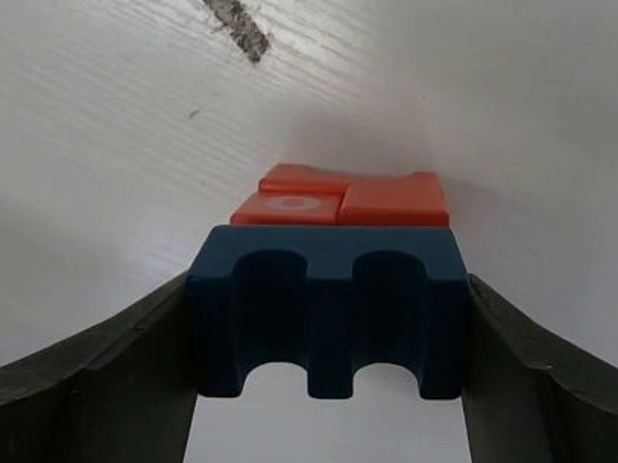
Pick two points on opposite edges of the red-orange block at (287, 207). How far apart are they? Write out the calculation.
Actual size ≈ 2.8 cm
Edges: (240, 207), (339, 209)
Apparent size = √((339 - 240)² + (209 - 207)²) = 99 px
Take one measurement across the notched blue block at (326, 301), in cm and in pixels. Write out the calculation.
Actual size ≈ 4.0 cm
Edges: (325, 398), (327, 228)
Apparent size = √((327 - 325)² + (398 - 228)²) = 170 px
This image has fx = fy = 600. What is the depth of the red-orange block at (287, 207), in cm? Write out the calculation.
Depth = focal length · actual size / apparent size = 600 · 2.8 / 99 = 17.0 cm
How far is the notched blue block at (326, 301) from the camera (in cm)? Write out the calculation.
Depth = focal length · actual size / apparent size = 600 · 4.0 / 170 = 14.1 cm
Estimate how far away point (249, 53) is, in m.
0.208
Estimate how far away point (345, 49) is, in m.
0.206
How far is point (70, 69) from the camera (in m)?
0.213
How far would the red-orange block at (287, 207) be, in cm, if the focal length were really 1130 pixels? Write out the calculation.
Depth = focal length · actual size / apparent size = 1130 · 2.8 / 99 = 32.0 cm
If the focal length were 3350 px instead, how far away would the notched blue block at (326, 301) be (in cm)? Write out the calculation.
Depth = focal length · actual size / apparent size = 3350 · 4.0 / 170 = 78.8 cm
